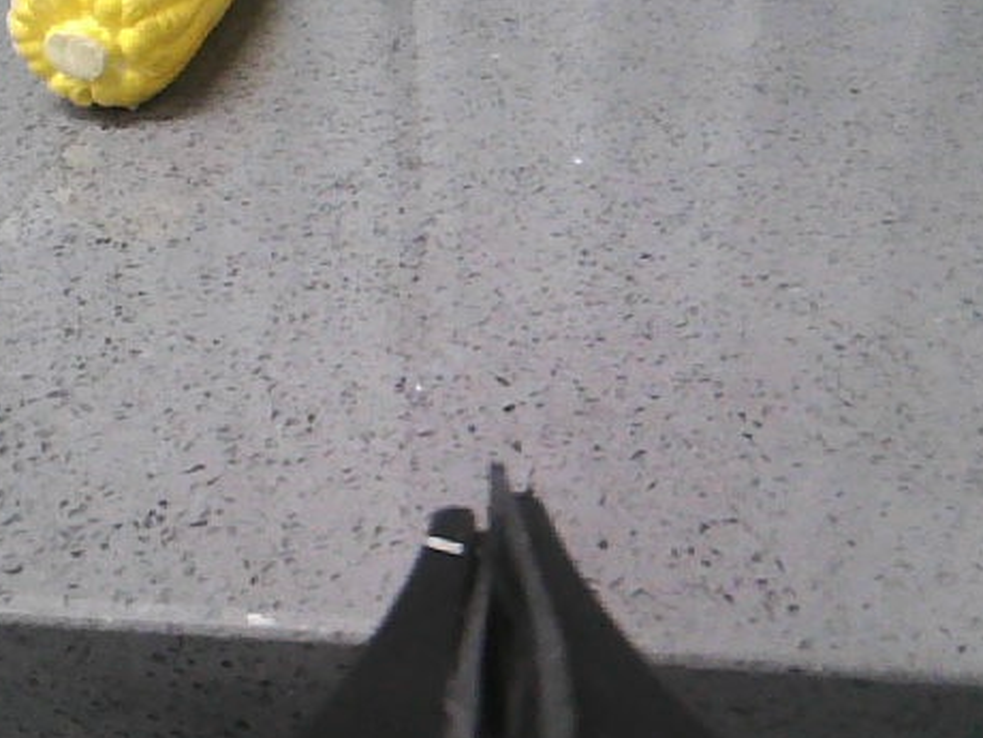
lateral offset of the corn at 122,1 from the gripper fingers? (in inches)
left 4.1 in
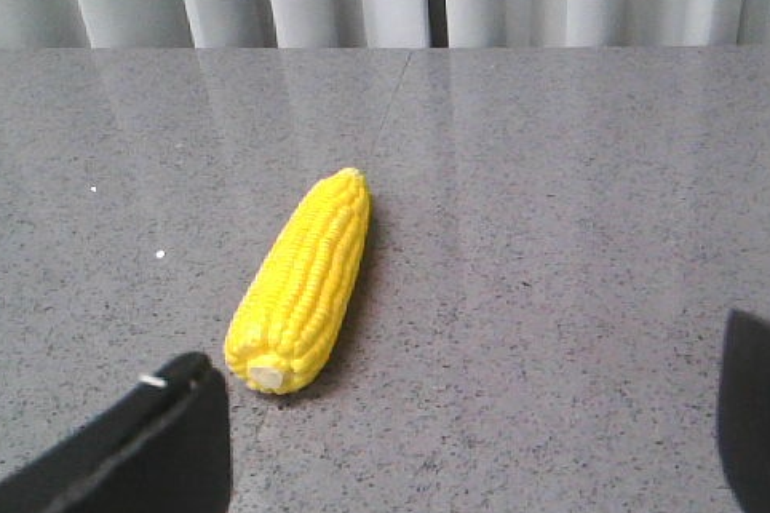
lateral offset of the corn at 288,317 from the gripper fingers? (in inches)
left 3.5 in
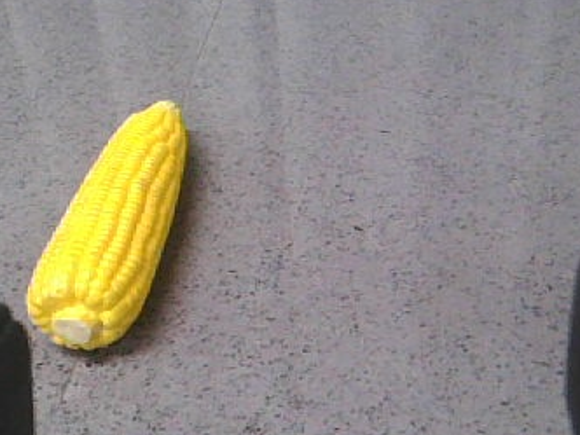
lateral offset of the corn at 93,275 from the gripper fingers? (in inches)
left 3.5 in
